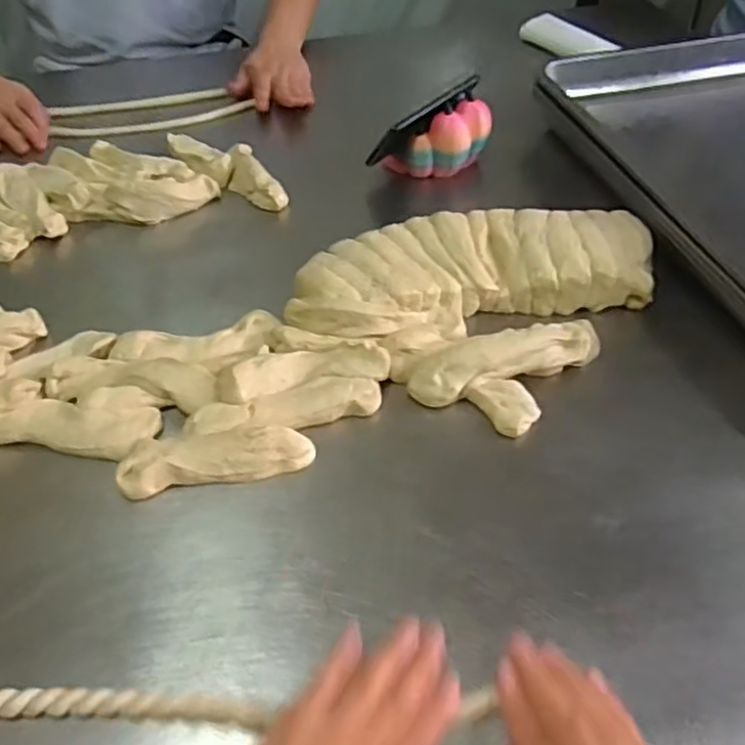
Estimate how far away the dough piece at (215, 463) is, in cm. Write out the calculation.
Opposite edges: (115, 476), (313, 443)
True size ≈ 14.6 cm
Apparent size = √((313 − 115)² + (476 − 443)²) = 201 px
Focal length ≈ 690 px
Depth = focal length × true size / apparent size = 690 × 14.6 / 201 = 50.1 cm
